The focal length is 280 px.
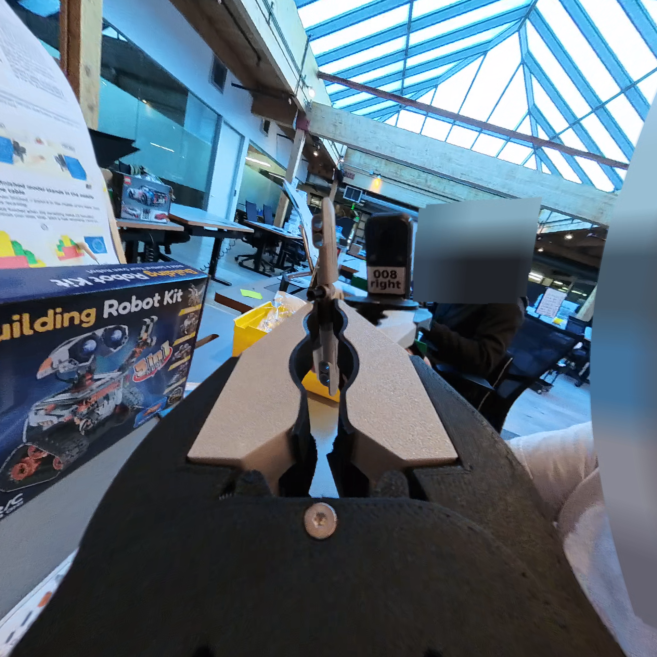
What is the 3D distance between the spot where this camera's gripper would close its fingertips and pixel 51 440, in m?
0.32

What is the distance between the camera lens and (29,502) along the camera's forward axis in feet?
0.91

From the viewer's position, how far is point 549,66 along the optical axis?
468.6 centimetres

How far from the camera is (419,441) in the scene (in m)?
0.07

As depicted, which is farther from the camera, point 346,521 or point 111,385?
point 111,385

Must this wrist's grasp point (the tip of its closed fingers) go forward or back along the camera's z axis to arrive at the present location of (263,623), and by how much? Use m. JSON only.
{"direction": "back", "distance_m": 0.113}

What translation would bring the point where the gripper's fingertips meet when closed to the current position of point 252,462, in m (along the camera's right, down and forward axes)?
(-0.017, 0.046, -0.088)

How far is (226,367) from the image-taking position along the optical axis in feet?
0.30

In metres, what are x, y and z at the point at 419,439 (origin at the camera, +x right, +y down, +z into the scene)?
(0.022, 0.028, 0.068)

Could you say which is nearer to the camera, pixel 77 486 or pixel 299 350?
pixel 299 350

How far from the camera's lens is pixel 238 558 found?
45 millimetres

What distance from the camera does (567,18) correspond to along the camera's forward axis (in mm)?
4022

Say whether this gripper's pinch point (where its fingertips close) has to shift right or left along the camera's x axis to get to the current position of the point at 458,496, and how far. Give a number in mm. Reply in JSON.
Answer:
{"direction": "right", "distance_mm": 27}

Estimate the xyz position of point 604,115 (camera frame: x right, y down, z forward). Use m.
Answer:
(4.756, -3.667, 4.745)

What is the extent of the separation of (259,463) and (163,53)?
19.967 feet

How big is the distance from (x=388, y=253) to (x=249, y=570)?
0.868ft

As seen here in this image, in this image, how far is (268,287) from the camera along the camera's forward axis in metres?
1.25

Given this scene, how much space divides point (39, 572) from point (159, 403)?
0.670 ft

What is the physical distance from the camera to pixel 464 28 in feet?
15.11

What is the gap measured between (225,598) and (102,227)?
0.51 m

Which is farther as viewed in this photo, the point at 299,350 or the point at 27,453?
the point at 27,453

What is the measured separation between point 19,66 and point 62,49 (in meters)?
3.01

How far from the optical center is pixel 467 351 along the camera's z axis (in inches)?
43.23

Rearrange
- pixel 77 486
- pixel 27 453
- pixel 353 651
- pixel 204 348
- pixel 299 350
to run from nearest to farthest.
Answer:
pixel 353 651 < pixel 299 350 < pixel 27 453 < pixel 77 486 < pixel 204 348

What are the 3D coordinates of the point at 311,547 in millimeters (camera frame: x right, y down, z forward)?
(-3, 37, 47)

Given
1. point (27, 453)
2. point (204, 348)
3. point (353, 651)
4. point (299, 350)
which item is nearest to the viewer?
point (353, 651)

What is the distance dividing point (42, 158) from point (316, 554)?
1.595 feet
